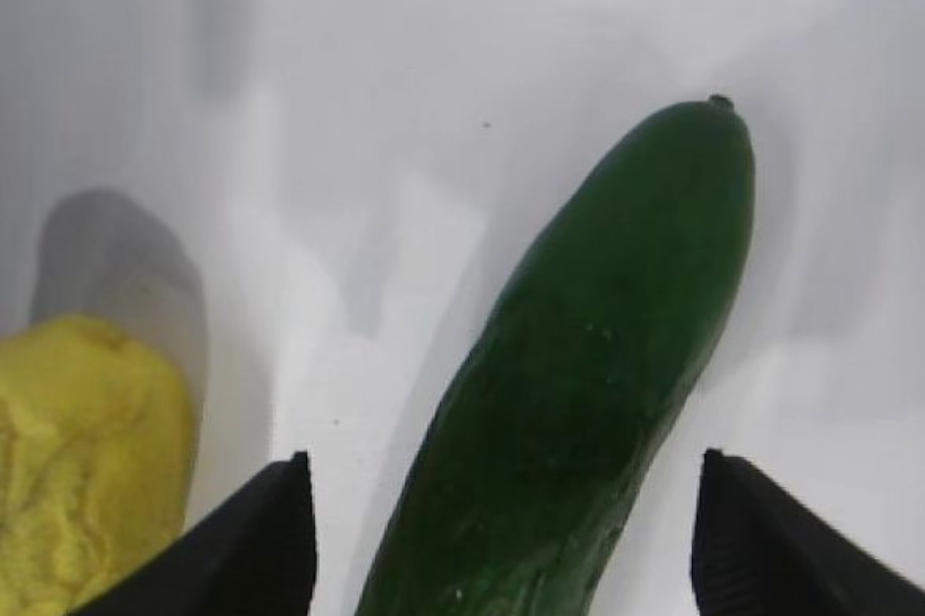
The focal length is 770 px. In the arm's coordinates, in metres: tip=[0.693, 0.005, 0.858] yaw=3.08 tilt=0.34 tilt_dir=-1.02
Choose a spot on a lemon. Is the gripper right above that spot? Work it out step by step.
Lemon: at (79, 457)
Spot straight below the gripper: (500, 511)
Error right in the image: about -0.074 m
Error up in the image: about 0.004 m
Image right, in the arm's axes = (cos(yaw), sin(yaw)) = (cos(3.08), sin(3.08)) = (-0.998, 0.062)
Image up, in the arm's axes = (-sin(yaw), cos(yaw)) = (-0.062, -0.998)
Move = error right * image right + error up * image up = -0.074 * (-0.998, 0.062) + 0.004 * (-0.062, -0.998) = (0.074, -0.009) m
New position = tip + move = (0.693, 0.005) + (0.074, -0.009) = (0.767, -0.004) m
Length of the move = sqrt(0.074^2 + (-0.009)^2) = 0.075 m
Lined up (within 0.02 m)? 0.075 >= 0.02, so no
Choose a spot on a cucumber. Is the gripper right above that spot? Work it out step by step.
Cucumber: at (552, 474)
Spot straight below the gripper: (500, 511)
Error right in the image: about 0.009 m
Error up in the image: about 0.007 m
Image right, in the arm's axes = (cos(yaw), sin(yaw)) = (cos(3.08), sin(3.08)) = (-0.998, 0.062)
Image up, in the arm's axes = (-sin(yaw), cos(yaw)) = (-0.062, -0.998)
Move = error right * image right + error up * image up = 0.009 * (-0.998, 0.062) + 0.007 * (-0.062, -0.998) = (-0.009, -0.006) m
New position = tip + move = (0.693, 0.005) + (-0.009, -0.006) = (0.684, -0.001) m
Length of the move = sqrt((-0.009)^2 + (-0.006)^2) = 0.011 m
Lined up (within 0.02 m)? 0.011 < 0.02, so yes
